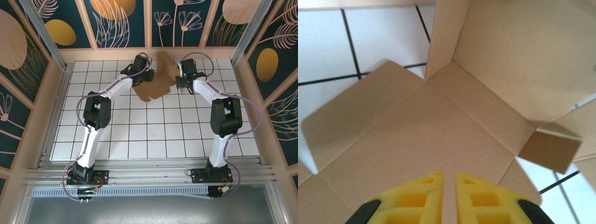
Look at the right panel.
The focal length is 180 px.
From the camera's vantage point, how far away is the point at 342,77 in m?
0.207

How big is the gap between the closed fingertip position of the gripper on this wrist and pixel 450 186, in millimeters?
114

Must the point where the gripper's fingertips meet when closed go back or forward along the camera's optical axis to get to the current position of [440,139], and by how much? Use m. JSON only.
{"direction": "forward", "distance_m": 0.121}

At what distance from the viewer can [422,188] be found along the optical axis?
7.2 centimetres

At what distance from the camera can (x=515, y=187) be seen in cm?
21.9

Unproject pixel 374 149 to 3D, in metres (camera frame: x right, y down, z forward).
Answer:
(-0.075, 0.038, 0.192)

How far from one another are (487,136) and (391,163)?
0.388ft

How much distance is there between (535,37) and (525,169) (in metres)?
0.155

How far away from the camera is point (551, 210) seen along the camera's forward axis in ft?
0.727

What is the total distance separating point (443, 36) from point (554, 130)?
0.546ft

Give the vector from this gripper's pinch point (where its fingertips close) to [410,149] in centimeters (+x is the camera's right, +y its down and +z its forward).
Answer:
(-4.0, 0.6, 10.8)

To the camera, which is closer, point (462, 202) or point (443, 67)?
point (462, 202)

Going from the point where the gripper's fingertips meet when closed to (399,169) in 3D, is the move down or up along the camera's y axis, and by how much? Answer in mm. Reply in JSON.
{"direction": "down", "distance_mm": 24}

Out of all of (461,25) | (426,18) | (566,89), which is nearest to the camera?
(566,89)

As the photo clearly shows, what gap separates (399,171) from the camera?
19.1 centimetres

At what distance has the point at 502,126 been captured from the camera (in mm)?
242

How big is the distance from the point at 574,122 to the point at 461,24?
0.157 m

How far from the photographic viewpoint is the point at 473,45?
21.0 centimetres

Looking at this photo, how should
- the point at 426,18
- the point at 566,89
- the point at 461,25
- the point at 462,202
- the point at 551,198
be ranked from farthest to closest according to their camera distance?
the point at 426,18
the point at 551,198
the point at 461,25
the point at 566,89
the point at 462,202

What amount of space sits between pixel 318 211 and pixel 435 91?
16.8cm

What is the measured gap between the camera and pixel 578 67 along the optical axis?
0.152m

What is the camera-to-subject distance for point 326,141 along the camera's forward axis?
0.598 feet

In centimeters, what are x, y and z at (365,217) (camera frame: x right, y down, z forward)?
(-2.4, 3.1, 5.5)

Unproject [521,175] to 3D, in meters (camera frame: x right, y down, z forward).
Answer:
(0.093, 0.077, 0.226)

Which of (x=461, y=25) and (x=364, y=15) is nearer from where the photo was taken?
(x=461, y=25)

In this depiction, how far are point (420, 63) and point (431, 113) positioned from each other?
7.0 centimetres

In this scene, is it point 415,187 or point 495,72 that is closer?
point 415,187
